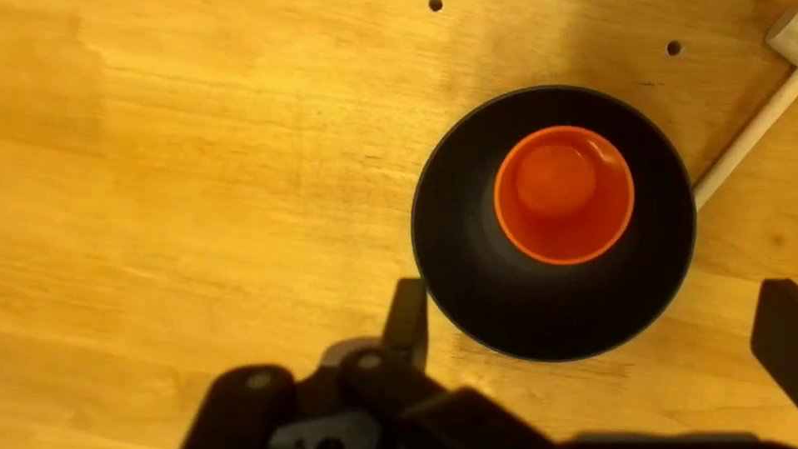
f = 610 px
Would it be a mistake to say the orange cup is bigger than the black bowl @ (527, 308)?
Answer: yes
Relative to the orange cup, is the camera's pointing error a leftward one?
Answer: yes
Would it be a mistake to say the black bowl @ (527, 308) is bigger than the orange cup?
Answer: no
